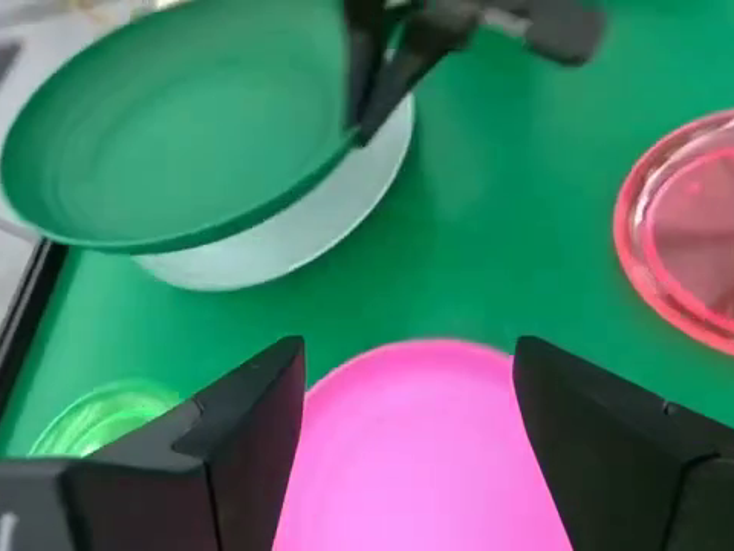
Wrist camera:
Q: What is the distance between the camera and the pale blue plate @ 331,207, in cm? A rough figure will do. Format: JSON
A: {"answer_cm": 34}
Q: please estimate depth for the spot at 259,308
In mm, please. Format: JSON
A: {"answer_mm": 340}
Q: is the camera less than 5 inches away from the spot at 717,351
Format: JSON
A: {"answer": false}
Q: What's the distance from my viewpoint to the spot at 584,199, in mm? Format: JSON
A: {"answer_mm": 297}
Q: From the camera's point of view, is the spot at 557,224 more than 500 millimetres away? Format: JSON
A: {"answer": false}
